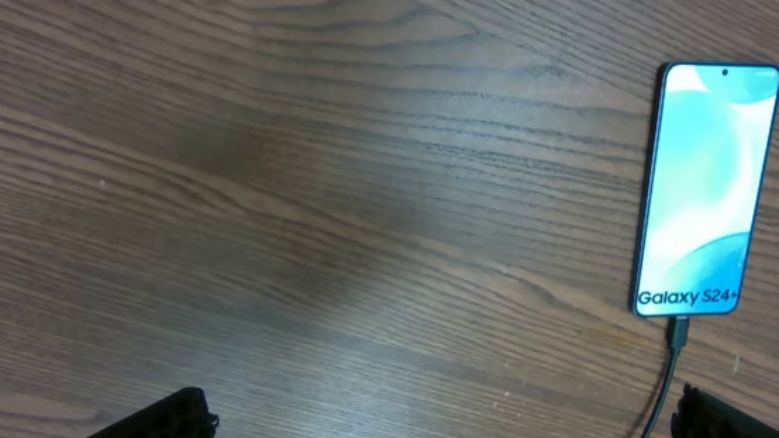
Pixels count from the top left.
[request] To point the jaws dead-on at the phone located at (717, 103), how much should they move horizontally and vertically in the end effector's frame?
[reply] right by 17.0cm; up by 3.4cm
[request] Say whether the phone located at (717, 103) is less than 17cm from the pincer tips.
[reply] nope
